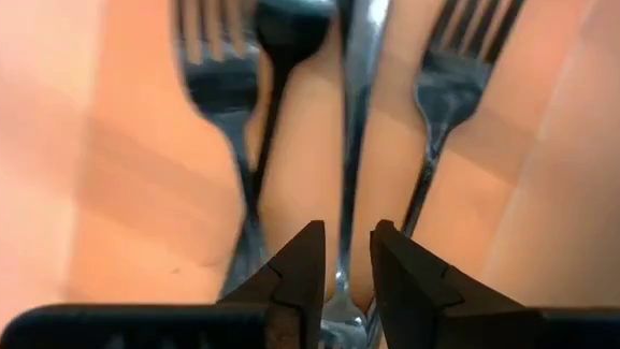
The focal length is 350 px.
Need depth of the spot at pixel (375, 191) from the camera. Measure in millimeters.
139 millimetres or so.
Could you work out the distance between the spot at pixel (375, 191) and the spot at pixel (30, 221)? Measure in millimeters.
It comes to 149 millimetres.
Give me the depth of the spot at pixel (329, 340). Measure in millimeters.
Looks like 147 millimetres.
